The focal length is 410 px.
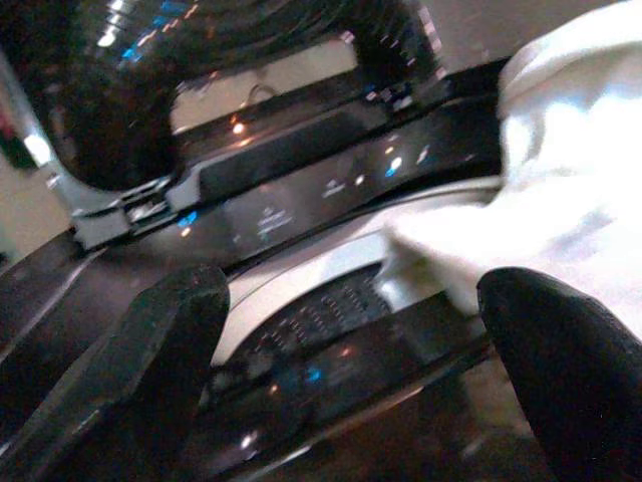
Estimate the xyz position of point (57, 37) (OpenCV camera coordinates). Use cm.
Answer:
(-26.4, -20.2, 39.6)

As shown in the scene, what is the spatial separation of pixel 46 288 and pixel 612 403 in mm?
359

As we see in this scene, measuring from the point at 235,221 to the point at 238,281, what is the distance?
82mm

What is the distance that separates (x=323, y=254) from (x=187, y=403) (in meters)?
0.476

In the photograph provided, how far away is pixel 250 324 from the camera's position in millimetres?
528

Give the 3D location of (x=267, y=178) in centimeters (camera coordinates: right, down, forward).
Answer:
(-6.9, -7.6, 47.8)

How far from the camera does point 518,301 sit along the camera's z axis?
89 millimetres

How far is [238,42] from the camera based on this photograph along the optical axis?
17.99 inches

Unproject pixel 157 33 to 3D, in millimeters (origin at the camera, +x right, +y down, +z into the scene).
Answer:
(-178, -222, 426)

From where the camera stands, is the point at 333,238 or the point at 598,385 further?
the point at 333,238

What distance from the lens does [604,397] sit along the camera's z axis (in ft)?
0.210

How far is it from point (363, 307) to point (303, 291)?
0.386ft

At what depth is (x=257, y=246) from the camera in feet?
1.603

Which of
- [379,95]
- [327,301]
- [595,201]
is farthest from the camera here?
[327,301]

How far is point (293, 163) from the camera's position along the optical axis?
488 mm

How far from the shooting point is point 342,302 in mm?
627

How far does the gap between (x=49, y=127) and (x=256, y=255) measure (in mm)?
252

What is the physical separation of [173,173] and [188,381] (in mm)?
414

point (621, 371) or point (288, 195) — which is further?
point (288, 195)

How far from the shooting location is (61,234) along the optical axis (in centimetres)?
39.1

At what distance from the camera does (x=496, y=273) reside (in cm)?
9.8

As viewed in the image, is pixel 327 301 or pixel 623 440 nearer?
pixel 623 440

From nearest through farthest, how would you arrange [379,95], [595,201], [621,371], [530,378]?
1. [621,371]
2. [530,378]
3. [595,201]
4. [379,95]
